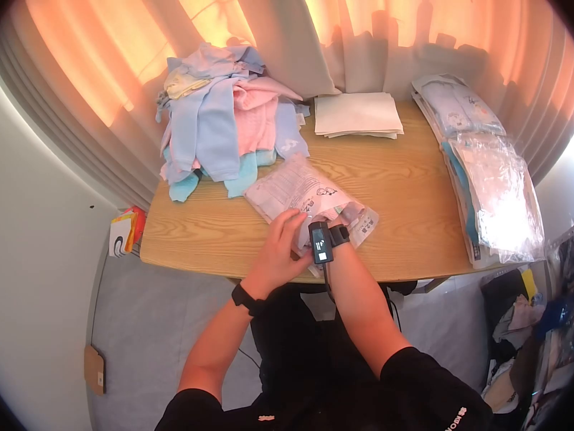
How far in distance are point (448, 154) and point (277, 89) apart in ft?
1.63

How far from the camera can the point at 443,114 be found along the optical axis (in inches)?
18.63

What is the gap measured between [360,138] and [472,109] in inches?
15.94

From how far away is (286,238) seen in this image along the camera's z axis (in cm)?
38.5

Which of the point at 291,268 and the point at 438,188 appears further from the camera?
the point at 438,188

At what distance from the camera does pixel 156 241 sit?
1.850ft

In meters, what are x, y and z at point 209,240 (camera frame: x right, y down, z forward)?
(-0.193, 0.064, 0.525)

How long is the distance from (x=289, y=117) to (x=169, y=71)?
0.48m

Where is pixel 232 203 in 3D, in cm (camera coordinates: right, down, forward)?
(-14.2, -3.2, 56.1)

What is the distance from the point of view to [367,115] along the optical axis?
0.57 meters

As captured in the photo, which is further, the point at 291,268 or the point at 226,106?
the point at 226,106

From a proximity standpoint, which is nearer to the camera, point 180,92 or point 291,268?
point 291,268

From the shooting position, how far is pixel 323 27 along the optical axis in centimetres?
43.1

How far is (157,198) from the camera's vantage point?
0.63 metres

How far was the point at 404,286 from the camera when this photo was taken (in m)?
0.60

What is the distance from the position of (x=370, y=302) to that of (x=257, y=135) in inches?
18.98

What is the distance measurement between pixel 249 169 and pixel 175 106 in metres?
0.28

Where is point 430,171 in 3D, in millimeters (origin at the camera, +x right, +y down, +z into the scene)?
(384, -114, 489)

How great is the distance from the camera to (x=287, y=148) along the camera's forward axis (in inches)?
23.65

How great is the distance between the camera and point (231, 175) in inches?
22.88

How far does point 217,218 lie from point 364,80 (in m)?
0.64
